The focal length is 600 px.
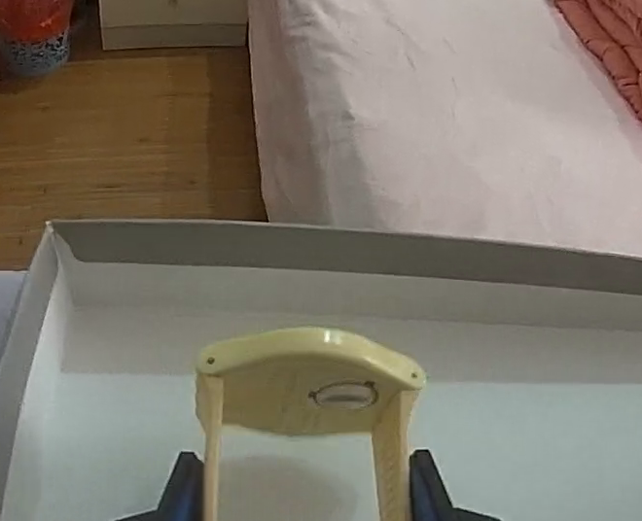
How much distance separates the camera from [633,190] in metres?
0.812

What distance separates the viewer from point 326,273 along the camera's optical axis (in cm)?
16.5

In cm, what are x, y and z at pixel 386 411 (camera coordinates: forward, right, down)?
(11.8, 1.3, 3.0)

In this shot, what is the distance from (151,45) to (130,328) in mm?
1678

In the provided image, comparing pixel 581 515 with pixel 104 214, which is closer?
pixel 581 515

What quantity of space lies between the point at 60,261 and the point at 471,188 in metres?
0.646

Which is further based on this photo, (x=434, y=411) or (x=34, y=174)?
(x=34, y=174)

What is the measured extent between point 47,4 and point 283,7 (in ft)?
2.397

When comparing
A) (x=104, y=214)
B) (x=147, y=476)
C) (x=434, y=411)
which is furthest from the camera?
(x=104, y=214)

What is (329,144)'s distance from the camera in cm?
78.7

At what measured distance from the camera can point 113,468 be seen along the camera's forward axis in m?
0.137

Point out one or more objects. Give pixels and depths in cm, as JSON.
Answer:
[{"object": "cream watch", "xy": [309, 385], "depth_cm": 11.7}, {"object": "red-lined bin", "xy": [32, 16], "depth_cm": 136.3}, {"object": "bed", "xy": [504, 98], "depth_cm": 89.8}]

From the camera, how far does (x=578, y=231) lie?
2.360 feet

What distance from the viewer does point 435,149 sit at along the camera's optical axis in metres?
0.775

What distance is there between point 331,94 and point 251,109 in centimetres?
69.9

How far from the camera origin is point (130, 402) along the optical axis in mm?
149

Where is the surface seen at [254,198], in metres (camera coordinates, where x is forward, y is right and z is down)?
(1.288, -0.143, -0.135)

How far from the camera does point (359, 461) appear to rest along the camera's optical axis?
148 millimetres
